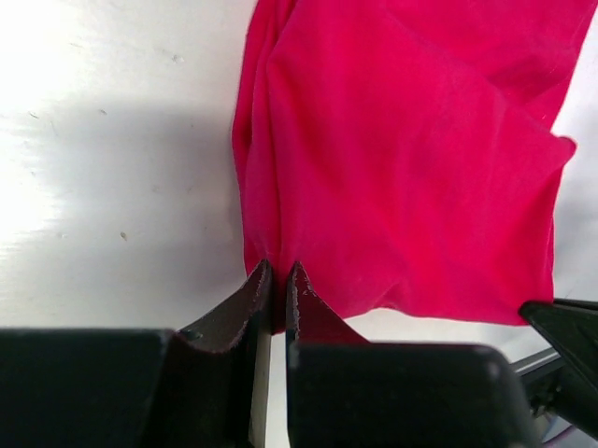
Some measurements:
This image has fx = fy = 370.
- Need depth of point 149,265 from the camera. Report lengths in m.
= 0.165
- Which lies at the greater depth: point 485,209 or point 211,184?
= point 485,209
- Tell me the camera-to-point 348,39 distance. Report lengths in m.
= 0.172
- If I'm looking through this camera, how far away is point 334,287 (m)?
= 0.188
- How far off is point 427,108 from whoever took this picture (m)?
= 0.200
